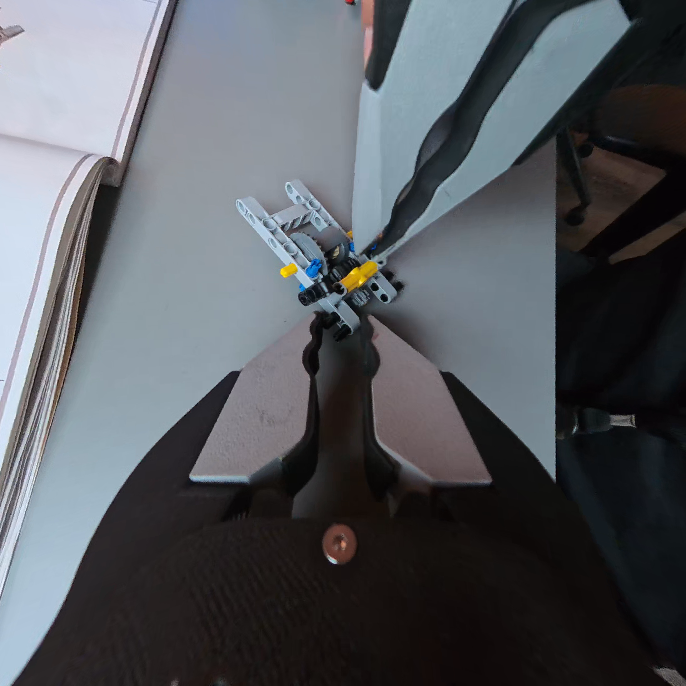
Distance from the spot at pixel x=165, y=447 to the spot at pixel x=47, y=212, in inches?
about 5.2 inches
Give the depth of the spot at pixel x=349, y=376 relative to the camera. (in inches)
about 6.0 inches
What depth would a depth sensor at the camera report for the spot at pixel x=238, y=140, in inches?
about 7.0 inches
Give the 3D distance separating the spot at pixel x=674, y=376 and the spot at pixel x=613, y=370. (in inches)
about 1.2 inches
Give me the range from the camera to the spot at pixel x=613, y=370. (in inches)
about 8.0 inches
